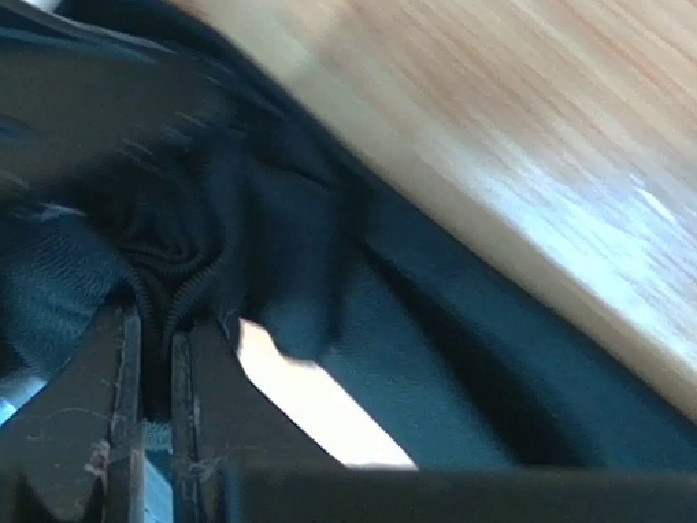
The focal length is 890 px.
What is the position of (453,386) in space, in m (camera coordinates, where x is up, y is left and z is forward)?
(-0.020, -0.016, 0.152)

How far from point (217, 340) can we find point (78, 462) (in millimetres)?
46

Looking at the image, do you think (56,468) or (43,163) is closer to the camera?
(56,468)

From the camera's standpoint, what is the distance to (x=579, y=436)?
0.466 ft

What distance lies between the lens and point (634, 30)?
10.2 cm

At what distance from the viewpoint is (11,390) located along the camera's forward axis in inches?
6.63

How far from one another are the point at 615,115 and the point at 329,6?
0.140ft

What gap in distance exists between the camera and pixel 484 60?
11.7cm

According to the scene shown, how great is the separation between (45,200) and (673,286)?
8.5 cm

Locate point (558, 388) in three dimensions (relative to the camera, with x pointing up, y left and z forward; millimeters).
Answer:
(-19, -30, 140)

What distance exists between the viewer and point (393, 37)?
124 mm

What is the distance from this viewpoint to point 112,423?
0.295 feet

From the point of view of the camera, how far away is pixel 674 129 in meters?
0.106

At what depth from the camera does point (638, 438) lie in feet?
0.446

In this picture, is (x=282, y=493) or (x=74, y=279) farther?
(x=74, y=279)

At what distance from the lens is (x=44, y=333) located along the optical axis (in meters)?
0.159

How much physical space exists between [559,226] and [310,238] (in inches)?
1.65

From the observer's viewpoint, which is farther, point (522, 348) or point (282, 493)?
point (522, 348)

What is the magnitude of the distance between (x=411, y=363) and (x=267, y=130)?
4.7cm

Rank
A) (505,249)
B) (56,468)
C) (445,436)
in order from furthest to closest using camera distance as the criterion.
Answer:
(445,436) > (505,249) > (56,468)

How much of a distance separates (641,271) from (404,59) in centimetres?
4.1

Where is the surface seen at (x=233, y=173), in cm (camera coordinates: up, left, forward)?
(1.5, 2.0, 14.7)

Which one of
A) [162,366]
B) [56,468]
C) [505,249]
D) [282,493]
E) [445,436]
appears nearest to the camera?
[282,493]
